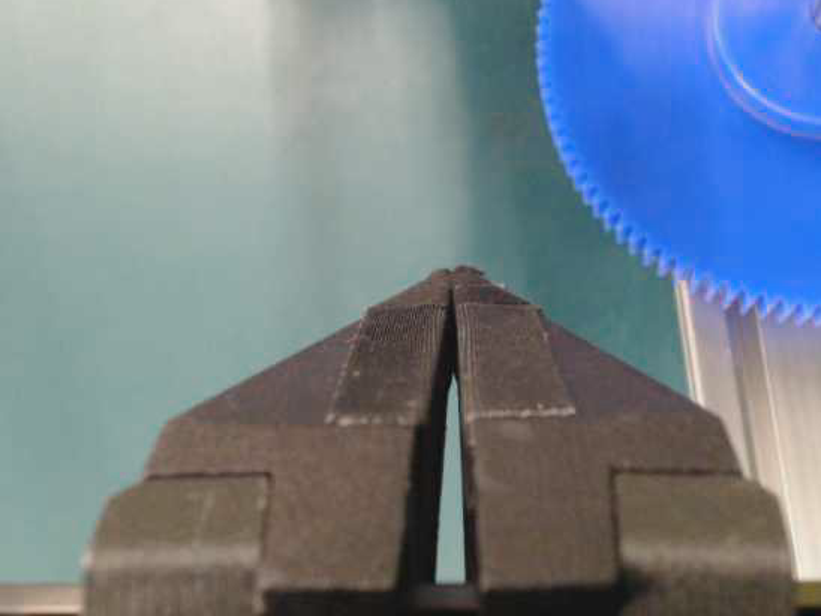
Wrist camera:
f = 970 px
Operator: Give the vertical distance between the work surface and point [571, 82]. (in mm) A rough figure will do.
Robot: 50 mm
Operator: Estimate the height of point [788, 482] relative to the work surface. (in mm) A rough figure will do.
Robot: 19 mm
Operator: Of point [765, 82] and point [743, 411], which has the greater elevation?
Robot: point [765, 82]
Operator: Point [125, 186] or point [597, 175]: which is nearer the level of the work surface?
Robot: point [125, 186]
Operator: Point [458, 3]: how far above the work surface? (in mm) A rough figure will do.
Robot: 0 mm
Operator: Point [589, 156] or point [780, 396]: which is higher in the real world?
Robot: point [589, 156]
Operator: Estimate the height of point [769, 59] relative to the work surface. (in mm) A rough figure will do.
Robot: 57 mm
